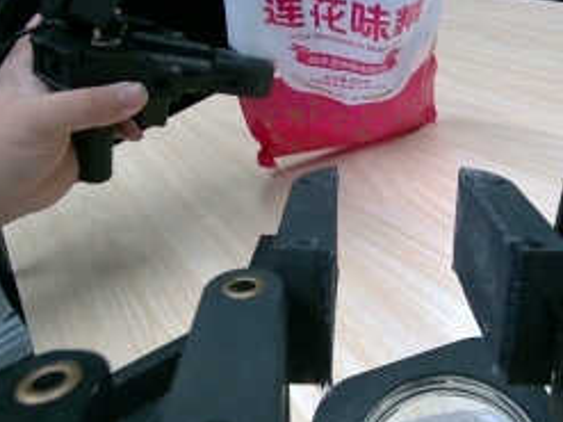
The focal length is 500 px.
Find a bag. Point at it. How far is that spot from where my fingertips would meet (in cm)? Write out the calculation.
Where the fingertips would meet: at (393, 206), depth ≈ 11.2 cm
Bag: at (340, 30), depth ≈ 32.3 cm
Forward = object depth − fingertip depth = 32.3 − 11.2 = 21.1 cm
Right of the fingertips ≈ -1.8 cm
Down from the fingertips ≈ -10.2 cm
Straight-line distance = √(forward² + right² + down²) = √(21.1² + (-1.8)² + (-10.2)²) = 23.5 cm
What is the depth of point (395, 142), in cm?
41.4
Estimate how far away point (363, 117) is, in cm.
38.2
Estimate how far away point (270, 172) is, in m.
0.419
